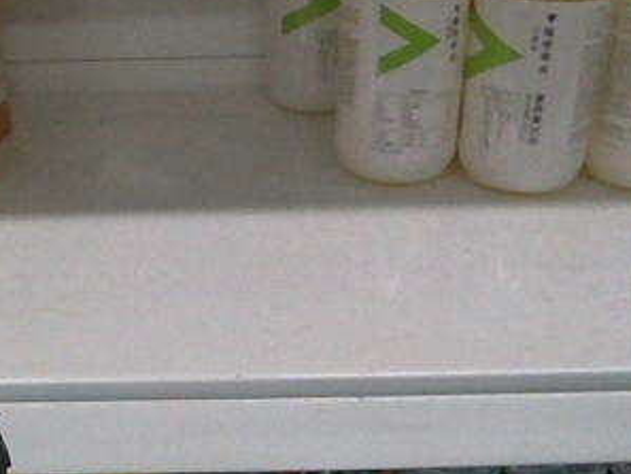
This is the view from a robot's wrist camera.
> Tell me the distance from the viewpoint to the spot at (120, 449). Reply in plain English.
Somewhere near 320 millimeters.
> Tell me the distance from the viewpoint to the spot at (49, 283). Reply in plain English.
Somewhere near 377 millimeters.
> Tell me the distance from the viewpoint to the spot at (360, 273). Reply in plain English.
Somewhere near 386 millimeters.
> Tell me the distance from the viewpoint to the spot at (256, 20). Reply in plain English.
Somewhere near 603 millimeters.
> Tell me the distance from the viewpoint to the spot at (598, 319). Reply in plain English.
Somewhere near 359 millimeters.
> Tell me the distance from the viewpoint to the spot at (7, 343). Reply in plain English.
Somewhere near 336 millimeters.
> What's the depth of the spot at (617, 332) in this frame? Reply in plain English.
Depth: 350 millimeters.
